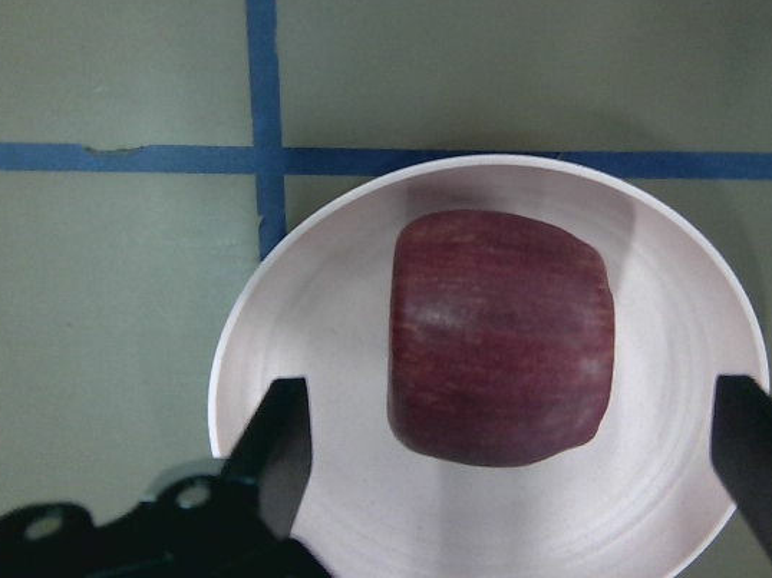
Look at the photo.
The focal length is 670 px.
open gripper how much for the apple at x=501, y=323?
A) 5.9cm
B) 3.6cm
A)
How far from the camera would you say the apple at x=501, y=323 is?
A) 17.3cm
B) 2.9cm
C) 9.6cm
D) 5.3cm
A)
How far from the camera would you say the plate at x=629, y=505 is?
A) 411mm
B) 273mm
B)
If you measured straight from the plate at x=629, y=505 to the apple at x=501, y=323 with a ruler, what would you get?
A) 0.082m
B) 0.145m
B)
